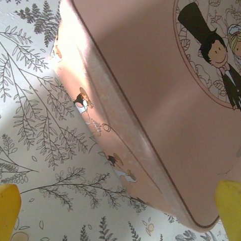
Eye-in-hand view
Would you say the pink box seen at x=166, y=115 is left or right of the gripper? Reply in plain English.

The side of the gripper that the pink box seen at x=166, y=115 is on is the right.

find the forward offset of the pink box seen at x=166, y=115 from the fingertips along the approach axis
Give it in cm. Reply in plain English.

The axial distance from the jaws to the pink box seen at x=166, y=115 is 4.4 centimetres.

